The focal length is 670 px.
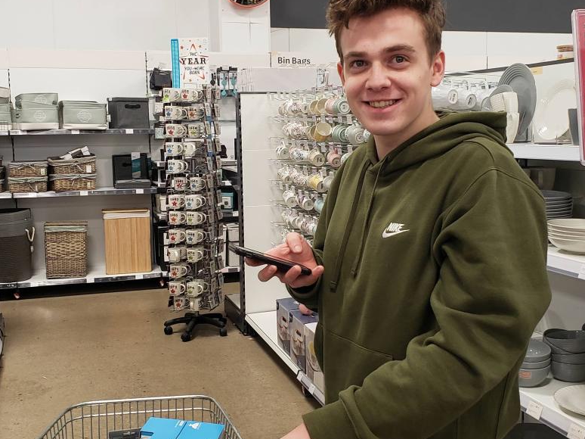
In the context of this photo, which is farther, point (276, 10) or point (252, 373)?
point (276, 10)

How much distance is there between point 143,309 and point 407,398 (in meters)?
5.36

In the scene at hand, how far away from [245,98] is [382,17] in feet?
13.1

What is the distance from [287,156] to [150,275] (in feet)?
8.27

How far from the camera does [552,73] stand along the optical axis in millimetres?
3107

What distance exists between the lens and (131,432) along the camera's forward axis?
1.90 metres

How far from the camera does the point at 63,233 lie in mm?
6567

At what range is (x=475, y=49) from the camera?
856 centimetres

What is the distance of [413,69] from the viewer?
120cm

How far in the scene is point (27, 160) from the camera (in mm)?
6759

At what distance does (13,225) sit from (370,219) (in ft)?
18.7

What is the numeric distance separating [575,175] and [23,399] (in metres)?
3.39

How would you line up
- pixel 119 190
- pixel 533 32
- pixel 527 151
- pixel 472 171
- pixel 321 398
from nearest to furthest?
pixel 472 171 → pixel 527 151 → pixel 321 398 → pixel 119 190 → pixel 533 32

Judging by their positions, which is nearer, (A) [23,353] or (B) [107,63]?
(A) [23,353]

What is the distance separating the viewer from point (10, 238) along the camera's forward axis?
20.8 ft

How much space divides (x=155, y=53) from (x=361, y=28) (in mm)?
6155

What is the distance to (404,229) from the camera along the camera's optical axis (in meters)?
1.20

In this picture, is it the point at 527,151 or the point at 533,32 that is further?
the point at 533,32

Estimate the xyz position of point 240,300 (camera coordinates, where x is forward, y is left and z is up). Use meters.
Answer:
(5.34, 0.42, -0.65)

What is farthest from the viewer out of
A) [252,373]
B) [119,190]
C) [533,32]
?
[533,32]

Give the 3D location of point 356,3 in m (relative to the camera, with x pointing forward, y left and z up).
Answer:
(1.18, -0.11, 0.38)

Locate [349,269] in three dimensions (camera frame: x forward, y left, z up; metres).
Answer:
(1.36, -0.12, -0.10)

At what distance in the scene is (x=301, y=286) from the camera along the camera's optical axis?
147cm
